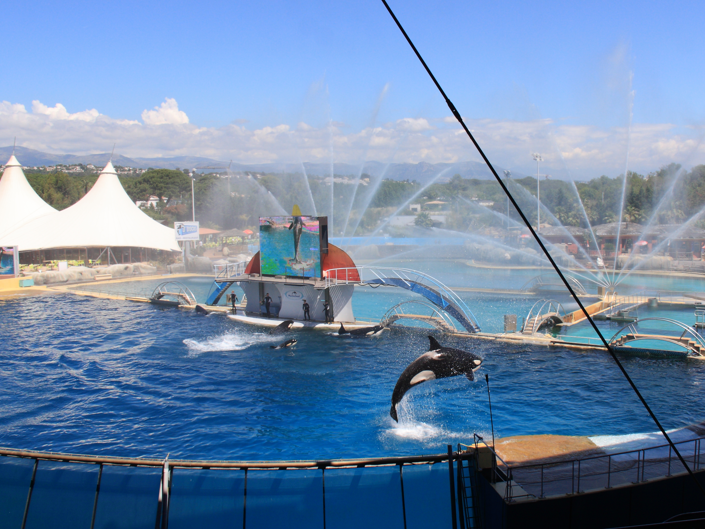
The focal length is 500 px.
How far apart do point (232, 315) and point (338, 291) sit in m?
7.98

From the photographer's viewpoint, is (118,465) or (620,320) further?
(620,320)

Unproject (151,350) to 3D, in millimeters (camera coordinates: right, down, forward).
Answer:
(-10639, 4555, 26685)

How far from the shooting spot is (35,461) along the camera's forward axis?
8367 millimetres

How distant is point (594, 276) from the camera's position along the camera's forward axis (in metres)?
47.2

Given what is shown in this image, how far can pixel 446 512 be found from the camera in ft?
29.9

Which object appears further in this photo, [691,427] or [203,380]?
[203,380]

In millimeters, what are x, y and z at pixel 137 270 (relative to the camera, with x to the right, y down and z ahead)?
(-24829, 696, 58363)

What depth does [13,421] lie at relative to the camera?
17.5 meters

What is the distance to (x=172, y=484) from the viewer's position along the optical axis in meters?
8.33

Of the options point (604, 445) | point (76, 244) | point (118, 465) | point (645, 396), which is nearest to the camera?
point (118, 465)

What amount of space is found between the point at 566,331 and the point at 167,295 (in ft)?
98.0

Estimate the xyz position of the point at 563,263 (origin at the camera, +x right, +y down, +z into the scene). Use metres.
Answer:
(23.70, -0.08, 55.04)

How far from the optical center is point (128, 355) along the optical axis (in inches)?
1022

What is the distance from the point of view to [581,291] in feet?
125

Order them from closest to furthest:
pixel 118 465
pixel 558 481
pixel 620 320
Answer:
pixel 118 465
pixel 558 481
pixel 620 320

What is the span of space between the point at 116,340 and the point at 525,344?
22.7 m

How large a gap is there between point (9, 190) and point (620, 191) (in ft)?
276

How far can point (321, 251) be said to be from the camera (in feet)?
95.8

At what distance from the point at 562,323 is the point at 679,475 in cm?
1959

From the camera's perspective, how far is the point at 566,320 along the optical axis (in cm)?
2960

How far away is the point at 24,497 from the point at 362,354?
17172mm

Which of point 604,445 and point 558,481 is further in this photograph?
point 604,445
